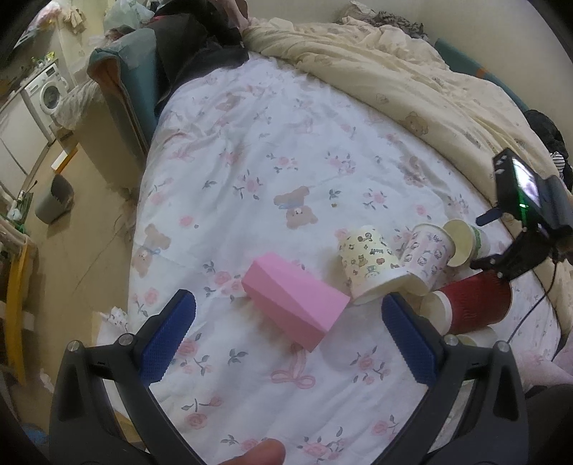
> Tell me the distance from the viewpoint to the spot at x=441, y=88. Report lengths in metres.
0.504
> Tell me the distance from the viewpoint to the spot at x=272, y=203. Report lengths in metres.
0.293
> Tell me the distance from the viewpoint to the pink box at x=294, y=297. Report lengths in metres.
0.183
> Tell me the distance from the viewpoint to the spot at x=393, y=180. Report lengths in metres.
0.344
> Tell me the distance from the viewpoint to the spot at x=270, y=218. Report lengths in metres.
0.282
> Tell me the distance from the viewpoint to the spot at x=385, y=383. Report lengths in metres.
0.192
